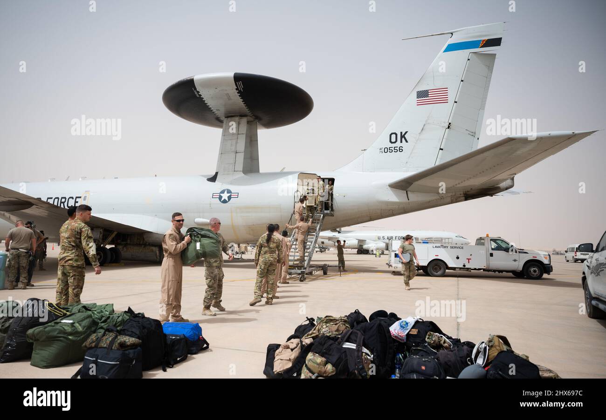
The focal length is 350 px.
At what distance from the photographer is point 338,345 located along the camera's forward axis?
3766 millimetres

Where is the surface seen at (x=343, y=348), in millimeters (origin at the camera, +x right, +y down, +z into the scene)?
(429, 1469, 3717)

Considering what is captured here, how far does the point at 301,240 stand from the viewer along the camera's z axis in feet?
46.6

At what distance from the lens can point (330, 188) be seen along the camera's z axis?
16.1 meters

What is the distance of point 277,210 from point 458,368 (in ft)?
43.8

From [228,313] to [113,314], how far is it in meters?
3.00

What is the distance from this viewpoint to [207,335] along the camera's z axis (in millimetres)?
5703

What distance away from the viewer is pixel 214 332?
5879 millimetres

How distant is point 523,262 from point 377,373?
14.7m

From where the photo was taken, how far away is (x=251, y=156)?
1903 cm

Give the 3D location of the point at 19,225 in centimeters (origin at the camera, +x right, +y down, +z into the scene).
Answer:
(-898, 48, 1109)

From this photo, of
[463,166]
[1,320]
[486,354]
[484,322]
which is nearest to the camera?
[486,354]

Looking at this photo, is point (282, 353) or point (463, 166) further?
point (463, 166)

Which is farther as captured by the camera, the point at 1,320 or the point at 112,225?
the point at 112,225

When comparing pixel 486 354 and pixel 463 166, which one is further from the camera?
pixel 463 166

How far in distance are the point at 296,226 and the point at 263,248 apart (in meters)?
5.49

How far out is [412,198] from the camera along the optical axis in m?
14.9

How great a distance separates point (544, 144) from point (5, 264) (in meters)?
16.2

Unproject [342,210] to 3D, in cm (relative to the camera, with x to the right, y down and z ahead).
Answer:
(180, 3, 1602)

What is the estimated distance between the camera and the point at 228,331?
19.4 ft

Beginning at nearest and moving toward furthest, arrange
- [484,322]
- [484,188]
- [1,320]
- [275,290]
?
1. [1,320]
2. [484,322]
3. [275,290]
4. [484,188]

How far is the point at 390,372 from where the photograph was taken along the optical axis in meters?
3.84
